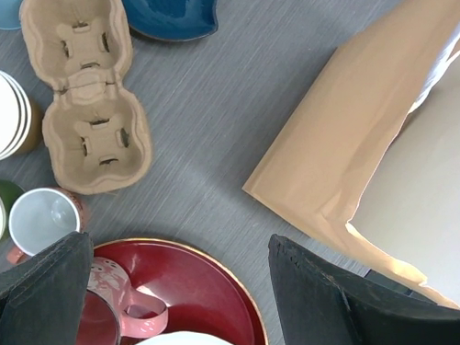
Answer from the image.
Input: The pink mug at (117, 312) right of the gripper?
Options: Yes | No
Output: No
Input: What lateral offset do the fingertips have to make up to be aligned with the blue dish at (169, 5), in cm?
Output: left by 1.4 cm
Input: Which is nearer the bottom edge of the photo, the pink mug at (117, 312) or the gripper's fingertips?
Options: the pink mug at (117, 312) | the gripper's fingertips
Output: the pink mug at (117, 312)
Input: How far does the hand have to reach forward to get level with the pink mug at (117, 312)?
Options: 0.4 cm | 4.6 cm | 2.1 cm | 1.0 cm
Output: 4.6 cm
